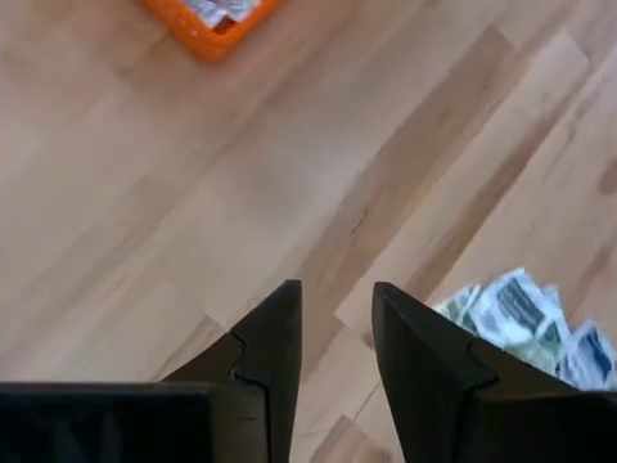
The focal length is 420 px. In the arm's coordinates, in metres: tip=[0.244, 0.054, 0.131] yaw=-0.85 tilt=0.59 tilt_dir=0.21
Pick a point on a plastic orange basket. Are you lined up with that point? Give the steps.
Plastic orange basket: pixel (211, 44)
Going straight down, the gripper lands at: (247, 305)
Gap right in the image ≈ -0.027 m
Gap up in the image ≈ 0.129 m
Image right, in the arm's axes = (cos(yaw), sin(yaw)) = (cos(-0.85), sin(-0.85)) = (0.660, -0.751)
Image up, in the arm's axes = (-sin(yaw), cos(yaw)) = (0.751, 0.660)
Move = gap right * image right + gap up * image up = -0.027 * (0.660, -0.751) + 0.129 * (0.751, 0.660) = (0.079, 0.105) m
Target = tip + move = (0.244, 0.054) + (0.079, 0.105) = (0.323, 0.159) m
Distance to move = sqrt(0.079^2 + 0.105^2) = 0.131 m
Lined up (within 0.02 m)? 0.131 >= 0.02, so no
